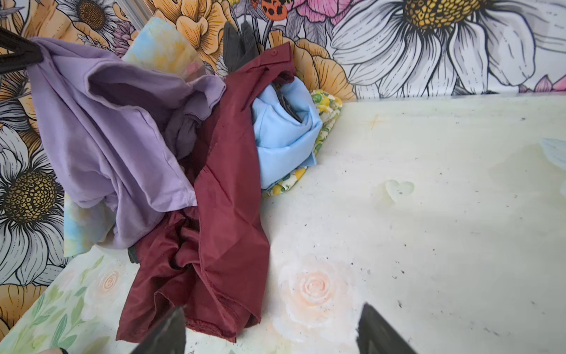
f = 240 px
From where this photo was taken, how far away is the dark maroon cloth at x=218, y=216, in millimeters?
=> 300mm.
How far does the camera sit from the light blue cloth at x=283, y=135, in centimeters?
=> 31.0cm.
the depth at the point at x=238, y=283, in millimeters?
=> 286mm.
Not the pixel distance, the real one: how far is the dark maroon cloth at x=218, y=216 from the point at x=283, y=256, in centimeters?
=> 9.9cm.
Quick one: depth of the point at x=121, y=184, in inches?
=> 11.0in.
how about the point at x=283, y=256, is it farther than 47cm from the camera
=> No.
